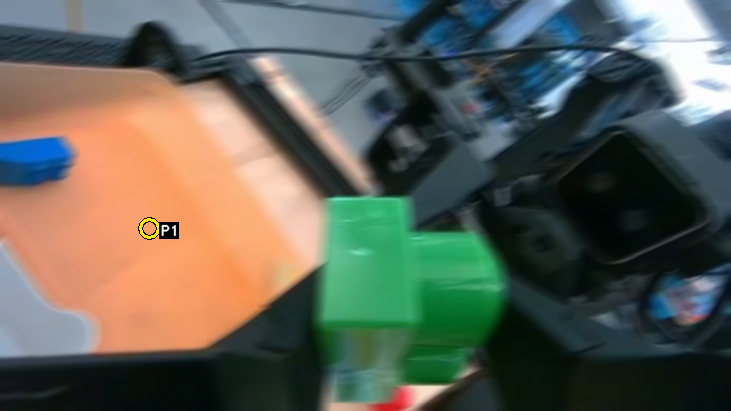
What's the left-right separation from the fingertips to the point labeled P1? Left: 8.4 in
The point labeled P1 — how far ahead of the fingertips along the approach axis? 8.4 in
